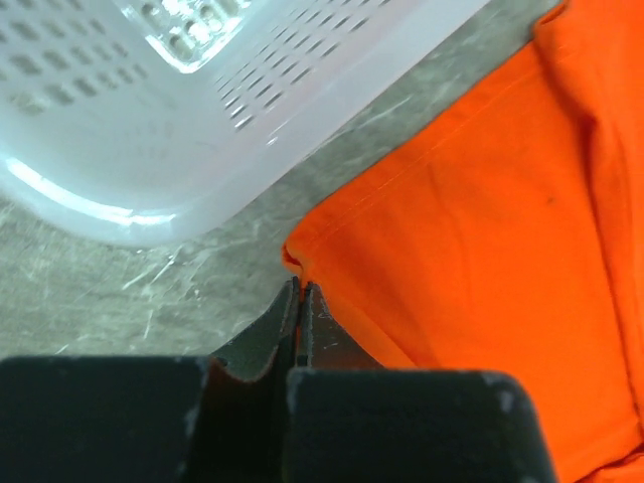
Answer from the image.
Distance of the surface at [110, 345] from the lens in mm?

228 millimeters

From the camera, how far is the surface at [439, 29] in mm?

96 millimeters

the surface at [583, 286] further than 200 millimeters from cam

yes

Report the depth difference of the surface at [595, 181] with respect to the surface at [538, 31]. In mm, please.

39 millimeters

how far apart the surface at [366, 168] and the surface at [538, 31]
In mm, please.

109 millimeters

i need the depth for the surface at [480, 231]
In mm, please.

238 millimeters

